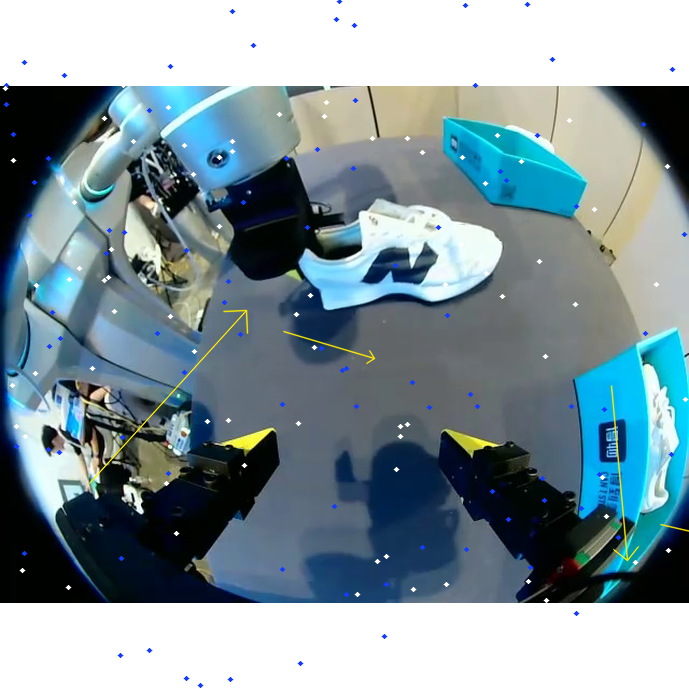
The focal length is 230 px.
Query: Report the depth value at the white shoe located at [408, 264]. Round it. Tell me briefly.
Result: I'd estimate 26 cm.
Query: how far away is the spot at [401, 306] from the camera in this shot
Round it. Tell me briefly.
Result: Looks like 32 cm.
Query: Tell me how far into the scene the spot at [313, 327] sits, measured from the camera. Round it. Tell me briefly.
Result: Maybe 33 cm.
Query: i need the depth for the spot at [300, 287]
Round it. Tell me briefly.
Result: The spot at [300, 287] sits about 36 cm away.
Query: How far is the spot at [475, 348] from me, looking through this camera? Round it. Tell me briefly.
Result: Approximately 28 cm.
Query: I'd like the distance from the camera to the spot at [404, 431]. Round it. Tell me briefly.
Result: Close to 26 cm.
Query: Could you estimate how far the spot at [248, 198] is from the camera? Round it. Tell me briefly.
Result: Looks like 14 cm.
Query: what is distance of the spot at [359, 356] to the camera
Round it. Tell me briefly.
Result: I'd estimate 30 cm.
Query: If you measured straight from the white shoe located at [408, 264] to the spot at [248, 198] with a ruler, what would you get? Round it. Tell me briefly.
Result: About 20 cm, straight-line.
